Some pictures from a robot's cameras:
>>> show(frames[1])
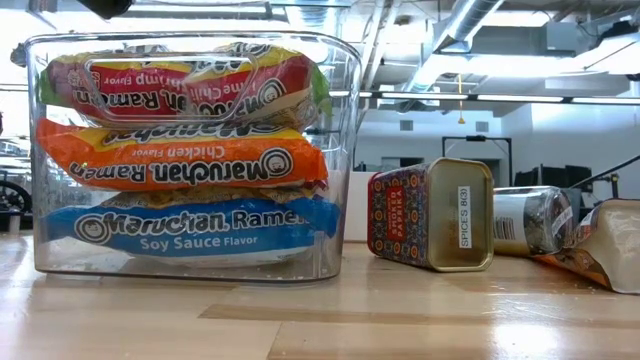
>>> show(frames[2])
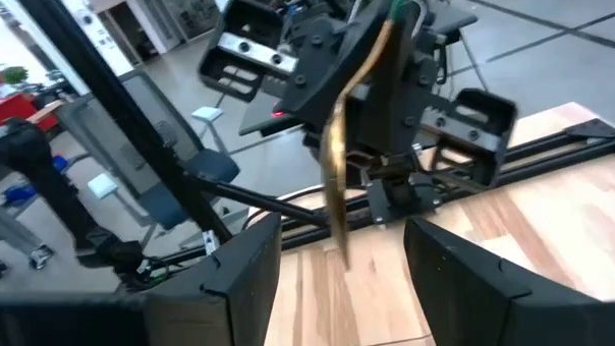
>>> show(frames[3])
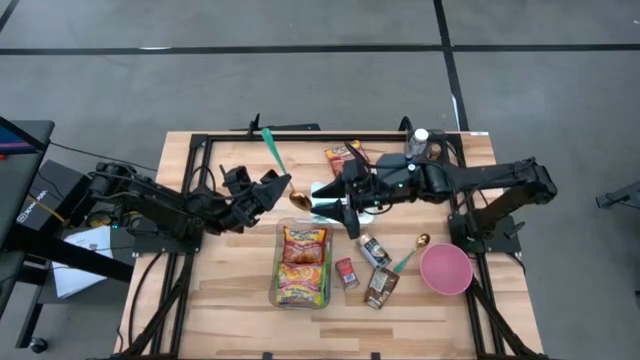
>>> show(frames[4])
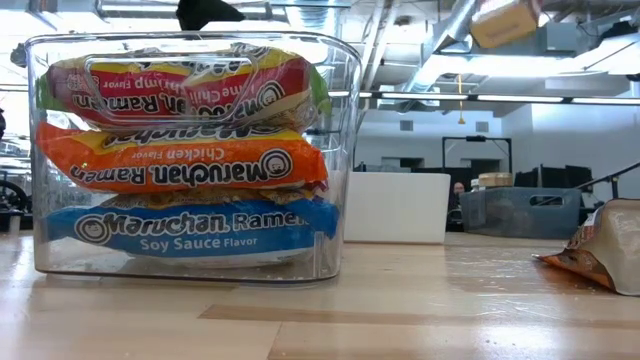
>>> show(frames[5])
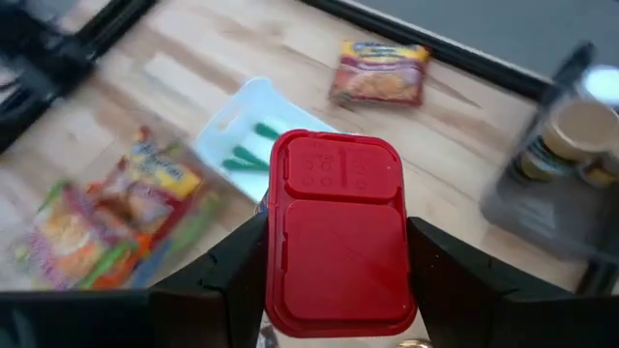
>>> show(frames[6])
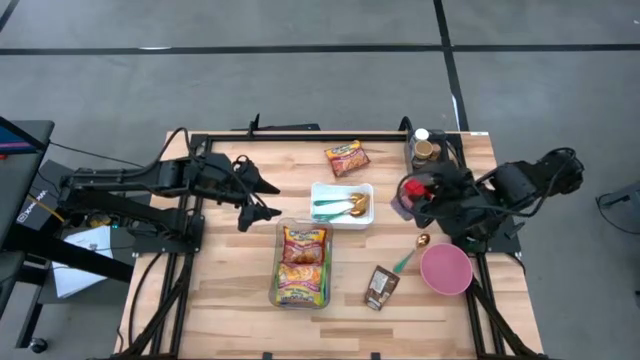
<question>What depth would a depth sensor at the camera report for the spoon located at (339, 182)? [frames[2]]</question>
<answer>13.2cm</answer>
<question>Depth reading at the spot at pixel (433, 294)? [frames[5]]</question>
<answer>8.1cm</answer>
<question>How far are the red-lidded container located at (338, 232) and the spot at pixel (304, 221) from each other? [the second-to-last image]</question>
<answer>1.1cm</answer>
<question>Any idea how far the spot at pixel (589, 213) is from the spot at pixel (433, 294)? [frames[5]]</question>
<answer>43.0cm</answer>
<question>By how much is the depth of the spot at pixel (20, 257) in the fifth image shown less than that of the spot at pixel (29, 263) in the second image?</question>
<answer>259.7cm</answer>
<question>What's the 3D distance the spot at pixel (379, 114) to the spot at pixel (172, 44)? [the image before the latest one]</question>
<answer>42.3cm</answer>
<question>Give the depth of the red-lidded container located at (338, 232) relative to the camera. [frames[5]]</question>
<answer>9.6cm</answer>
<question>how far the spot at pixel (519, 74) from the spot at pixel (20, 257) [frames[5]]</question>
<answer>68.2cm</answer>
